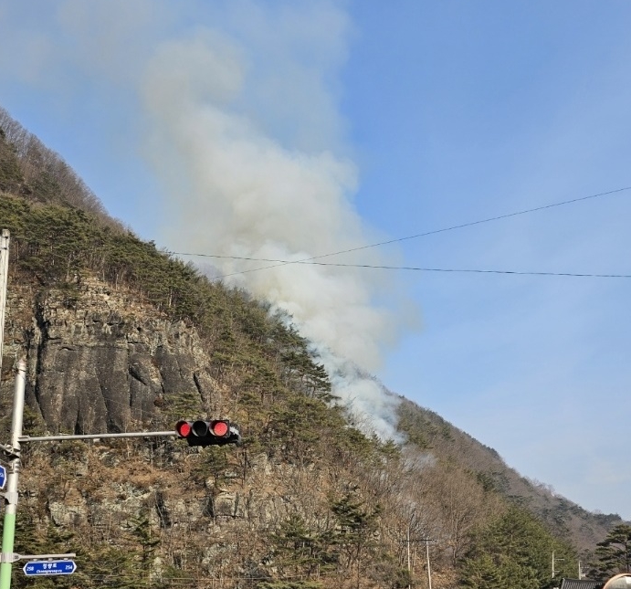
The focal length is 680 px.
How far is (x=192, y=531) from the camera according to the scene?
1781 inches

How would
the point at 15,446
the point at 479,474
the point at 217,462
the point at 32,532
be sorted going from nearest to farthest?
the point at 15,446 → the point at 32,532 → the point at 217,462 → the point at 479,474

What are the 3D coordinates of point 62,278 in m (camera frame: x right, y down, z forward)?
(-22.03, -1.43, 59.11)

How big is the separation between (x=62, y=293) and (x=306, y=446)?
24282 mm

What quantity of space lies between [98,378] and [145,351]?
4318 millimetres

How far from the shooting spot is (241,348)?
66018 mm

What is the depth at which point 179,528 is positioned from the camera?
4553 cm

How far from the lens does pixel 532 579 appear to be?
5073 centimetres

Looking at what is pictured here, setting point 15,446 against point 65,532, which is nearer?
point 15,446

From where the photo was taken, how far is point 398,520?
54966mm

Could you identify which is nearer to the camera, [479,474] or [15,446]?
[15,446]

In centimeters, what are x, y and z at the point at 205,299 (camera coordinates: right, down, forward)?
(-1074, 45, 6596)

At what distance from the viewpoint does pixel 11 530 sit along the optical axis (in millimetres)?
9948

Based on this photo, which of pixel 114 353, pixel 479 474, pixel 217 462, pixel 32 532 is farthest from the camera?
pixel 479 474

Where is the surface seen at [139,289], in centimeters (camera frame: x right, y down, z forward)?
(-1598, -41, 6153)

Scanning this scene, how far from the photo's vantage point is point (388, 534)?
52.3 metres

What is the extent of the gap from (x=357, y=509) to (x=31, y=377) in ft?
97.1

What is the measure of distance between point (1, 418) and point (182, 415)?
13.1m

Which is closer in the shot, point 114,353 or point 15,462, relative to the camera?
point 15,462

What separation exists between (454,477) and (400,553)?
55.9 feet

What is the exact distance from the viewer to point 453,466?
74.5 m

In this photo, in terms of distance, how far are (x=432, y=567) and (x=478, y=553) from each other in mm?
4850

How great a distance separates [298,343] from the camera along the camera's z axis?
7207 centimetres
